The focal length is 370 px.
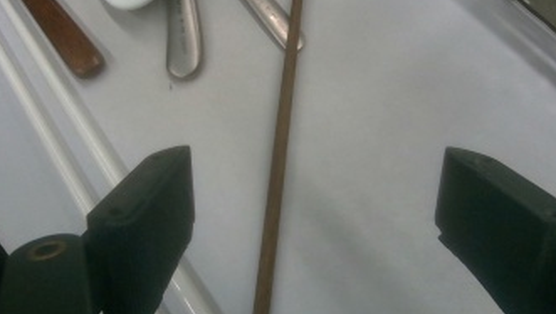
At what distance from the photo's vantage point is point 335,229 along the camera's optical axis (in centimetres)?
16.4

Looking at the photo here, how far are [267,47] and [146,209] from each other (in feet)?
0.42

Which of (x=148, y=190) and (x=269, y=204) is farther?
(x=269, y=204)

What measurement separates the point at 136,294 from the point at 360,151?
0.12 metres

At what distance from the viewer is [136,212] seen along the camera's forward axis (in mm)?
68

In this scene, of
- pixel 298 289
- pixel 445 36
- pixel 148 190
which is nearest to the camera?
pixel 148 190

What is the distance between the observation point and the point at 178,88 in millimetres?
176

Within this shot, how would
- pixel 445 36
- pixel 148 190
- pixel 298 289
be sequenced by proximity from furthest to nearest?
pixel 445 36 > pixel 298 289 > pixel 148 190

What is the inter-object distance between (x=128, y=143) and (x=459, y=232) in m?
0.14

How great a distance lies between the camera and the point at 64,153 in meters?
0.17

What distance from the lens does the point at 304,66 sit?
0.585 ft

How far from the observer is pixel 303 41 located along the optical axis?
0.591ft

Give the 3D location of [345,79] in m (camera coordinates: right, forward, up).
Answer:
(0.033, 0.177, 0.038)

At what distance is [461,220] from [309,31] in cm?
12.6

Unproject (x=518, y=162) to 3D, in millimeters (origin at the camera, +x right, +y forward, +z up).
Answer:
(112, 169, -2)

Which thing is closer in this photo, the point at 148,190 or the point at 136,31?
the point at 148,190

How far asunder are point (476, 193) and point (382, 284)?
9.1 cm

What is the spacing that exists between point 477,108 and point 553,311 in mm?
126

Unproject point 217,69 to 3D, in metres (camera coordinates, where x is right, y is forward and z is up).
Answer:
(-0.030, 0.178, 0.043)

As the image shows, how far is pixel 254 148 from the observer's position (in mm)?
171

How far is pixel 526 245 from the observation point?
0.224ft

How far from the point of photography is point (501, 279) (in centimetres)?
7.5
